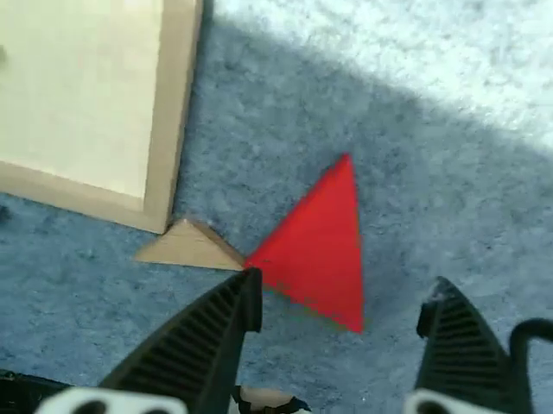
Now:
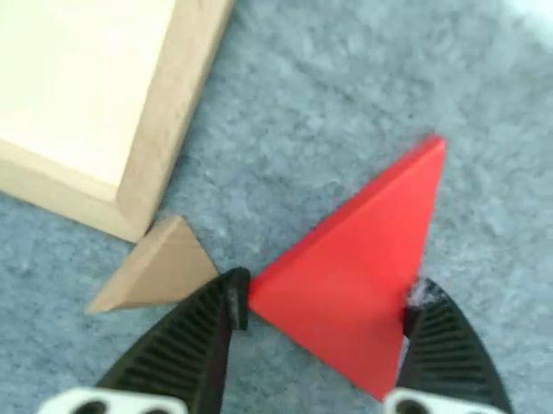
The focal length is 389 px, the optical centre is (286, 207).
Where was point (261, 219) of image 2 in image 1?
[237, 210]
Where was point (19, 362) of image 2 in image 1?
[95, 315]
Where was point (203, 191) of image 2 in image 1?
[195, 196]
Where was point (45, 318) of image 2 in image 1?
[108, 284]
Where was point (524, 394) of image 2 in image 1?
hidden
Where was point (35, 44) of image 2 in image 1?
[75, 121]
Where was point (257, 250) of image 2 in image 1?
[237, 231]
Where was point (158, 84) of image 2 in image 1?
[152, 142]
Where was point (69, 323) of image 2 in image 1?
[124, 286]
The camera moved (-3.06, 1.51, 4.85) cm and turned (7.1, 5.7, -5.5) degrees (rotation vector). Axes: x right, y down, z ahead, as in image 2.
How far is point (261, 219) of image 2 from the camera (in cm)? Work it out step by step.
Match in image 1: (237, 210)
Lens distortion: small
Without the rotation = (237, 210) rotated by (-7.1, -5.7, 5.5) degrees = (194, 252)
Shift in x = 194 - 261 = -67 px
Pixels from centre = 194 - 286 = -92 px
Depth = (focal length · move right - pixels from centre · move ahead) / shift = (389 · (-3.06) - (-92) · 4.85) / (-67) = (-1190.34 - (-446.2)) / (-67) = -744.14 / (-67) = 11.1 cm
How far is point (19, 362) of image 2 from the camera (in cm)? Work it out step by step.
Match in image 1: (95, 315)
Lens distortion: small
Without the rotation = (95, 315) rotated by (-7.1, -5.7, 5.5) degrees = (22, 354)
Shift in y = 354 - 362 = -8 px, too small to triangulate
Depth ≈ 13.9 cm
